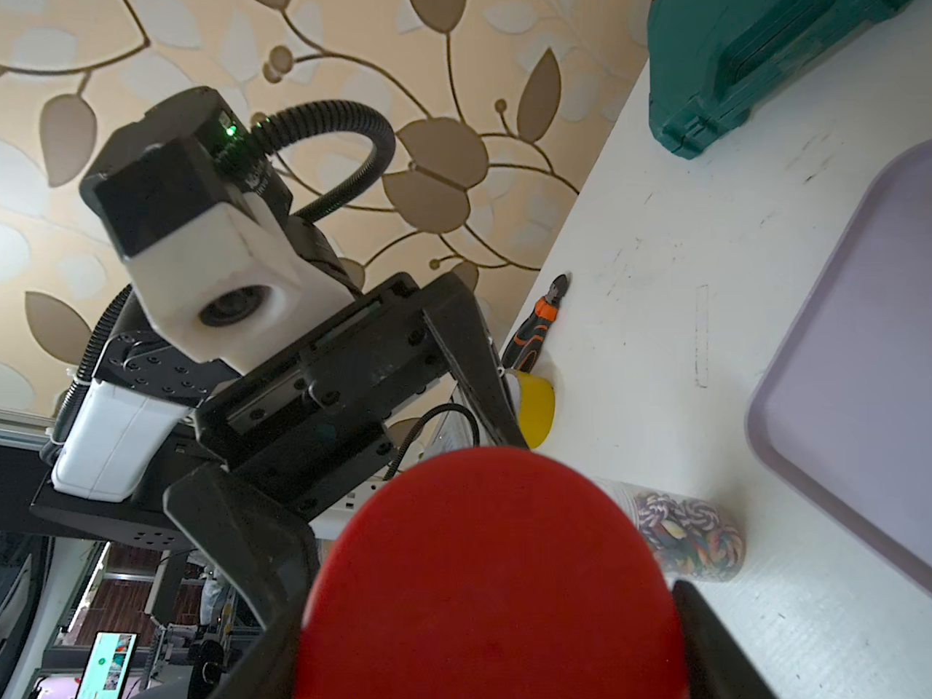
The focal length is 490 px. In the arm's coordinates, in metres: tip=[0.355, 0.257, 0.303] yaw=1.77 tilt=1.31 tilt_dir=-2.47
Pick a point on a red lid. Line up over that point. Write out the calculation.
Red lid: pixel (491, 617)
Where the gripper would land: (477, 619)
Gap right in the image ≈ 0.010 m
Gap up in the image ≈ 0.000 m
Image right, in the arm's axes = (cos(yaw), sin(yaw)) = (cos(1.77), sin(1.77)) = (-0.198, 0.980)
Image up, in the arm's axes = (-sin(yaw), cos(yaw)) = (-0.980, -0.198)
Move = gap right × image right + gap up × image up = 0.010 × (-0.198, 0.980) + 0.000 × (-0.980, -0.198) = (-0.002, 0.010) m
Goal = tip + move = (0.355, 0.257) + (-0.002, 0.010) = (0.353, 0.267) m
Distance to move = √((-0.002)² + 0.010²) = 0.010 m
Lined up before the move (within 0.02 m)? 0.010 < 0.02, so yes
